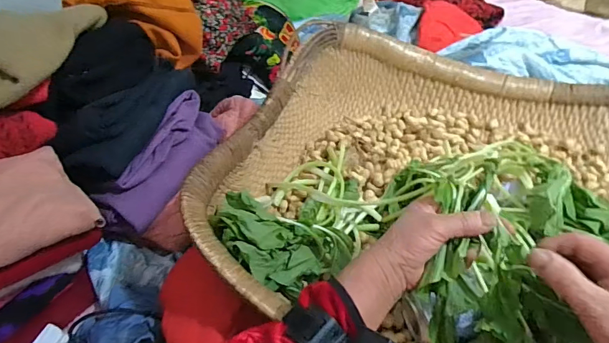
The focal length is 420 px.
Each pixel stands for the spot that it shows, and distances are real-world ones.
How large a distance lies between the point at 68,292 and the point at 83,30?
16.52 inches

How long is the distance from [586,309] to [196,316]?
0.37 metres

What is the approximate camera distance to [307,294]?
374 millimetres

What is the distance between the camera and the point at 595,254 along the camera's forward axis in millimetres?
360

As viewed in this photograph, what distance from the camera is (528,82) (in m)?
0.75

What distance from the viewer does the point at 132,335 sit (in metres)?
0.50

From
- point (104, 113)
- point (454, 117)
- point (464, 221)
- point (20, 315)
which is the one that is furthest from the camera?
point (454, 117)

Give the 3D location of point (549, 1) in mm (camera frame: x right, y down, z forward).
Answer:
(725, -508, 1325)

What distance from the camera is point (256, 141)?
0.61m

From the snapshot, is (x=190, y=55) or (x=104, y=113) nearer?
(x=104, y=113)

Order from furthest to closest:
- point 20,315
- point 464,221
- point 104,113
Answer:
point 104,113, point 20,315, point 464,221

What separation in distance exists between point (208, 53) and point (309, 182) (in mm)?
377

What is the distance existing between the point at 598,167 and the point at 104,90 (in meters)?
0.81

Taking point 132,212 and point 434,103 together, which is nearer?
point 132,212

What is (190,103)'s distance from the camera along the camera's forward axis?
73.8cm

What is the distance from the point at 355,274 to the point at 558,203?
25.7cm

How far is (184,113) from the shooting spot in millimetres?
724

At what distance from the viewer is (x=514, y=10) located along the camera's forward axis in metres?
1.32

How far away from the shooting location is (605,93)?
2.346ft

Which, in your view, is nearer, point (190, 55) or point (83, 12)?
point (83, 12)

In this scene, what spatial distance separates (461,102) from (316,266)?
17.62 inches

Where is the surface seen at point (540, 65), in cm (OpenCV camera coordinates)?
(42.5, -19.4, 80.6)

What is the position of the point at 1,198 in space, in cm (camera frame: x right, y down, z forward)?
(-36.4, 3.3, 46.6)
